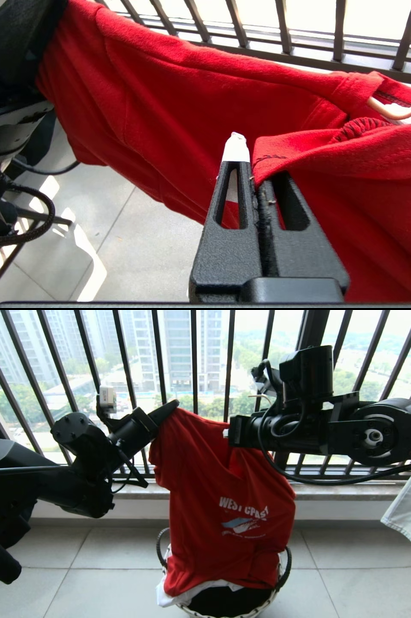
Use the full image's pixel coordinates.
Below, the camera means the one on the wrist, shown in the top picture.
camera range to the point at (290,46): 67.3 cm.
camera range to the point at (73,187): 120.2 cm.
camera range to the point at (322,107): 13.5 cm.
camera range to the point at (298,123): 14.1 cm.
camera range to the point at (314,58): 65.0 cm.
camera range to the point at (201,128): 15.0 cm.
